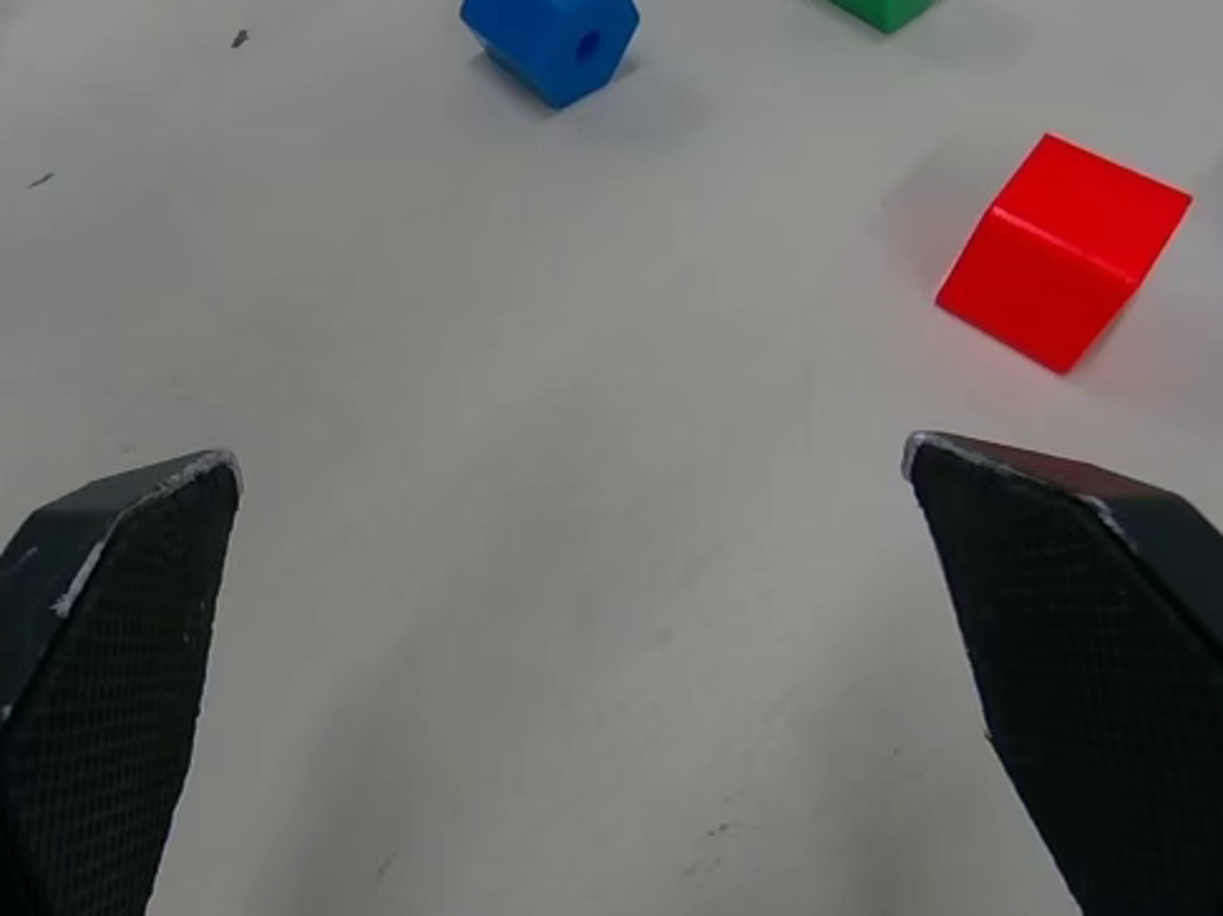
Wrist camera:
Camera's view: is leftward or rightward the way to push the blue block at (549, 13) so it ends up touching the red block at (1053, 260)? rightward
Suppose something hits the blue block at (549, 13) on the side next to the red block at (1053, 260). Does the blue block at (549, 13) move left or right in the image? left
Suppose the photo is turned upside down. Does the red block at (1053, 260) end up nearer the bottom than the blue block at (549, 13)? no
